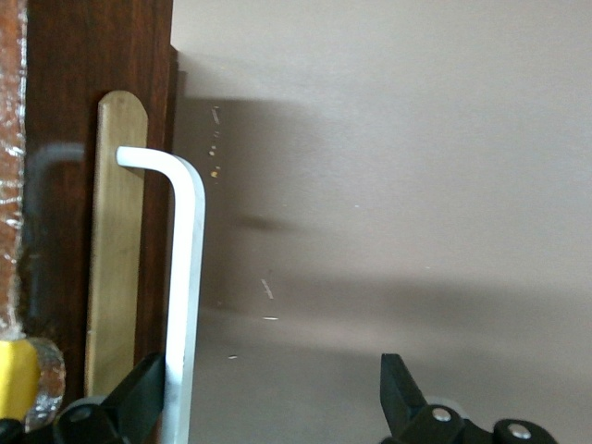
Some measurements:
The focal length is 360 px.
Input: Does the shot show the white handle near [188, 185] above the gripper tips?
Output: yes
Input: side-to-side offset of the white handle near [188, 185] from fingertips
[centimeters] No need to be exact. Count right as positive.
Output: -3
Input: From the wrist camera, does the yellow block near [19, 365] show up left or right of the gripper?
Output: left
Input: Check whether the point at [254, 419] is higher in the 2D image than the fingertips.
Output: no
